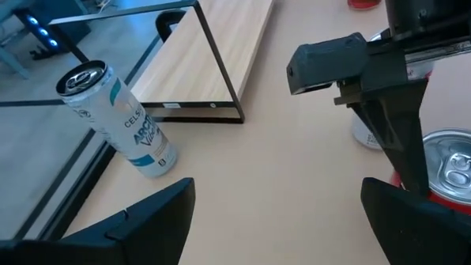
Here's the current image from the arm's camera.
### A gripper sweeps horizontally across the image from the left edge to the right edge. Which does it pass first, the red can at column 464, row 154 or the white can at column 96, row 93? Answer in JSON.
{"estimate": "the white can"}

### Assuming identical actual sizes, which would cover more pixels: the red can at column 464, row 154 or the white can at column 96, row 93? Answer in JSON.
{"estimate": "the red can"}

### Of the red can at column 464, row 154 and the white can at column 96, row 93, how many sit further left in the photo than the white can at column 96, row 93: none or one? Answer in JSON.
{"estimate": "none"}

### If detections are sorted by top-left-origin y in descending order, which comes first, the white can at column 96, row 93 or the red can at column 464, row 154? Answer in JSON.
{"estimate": "the red can"}

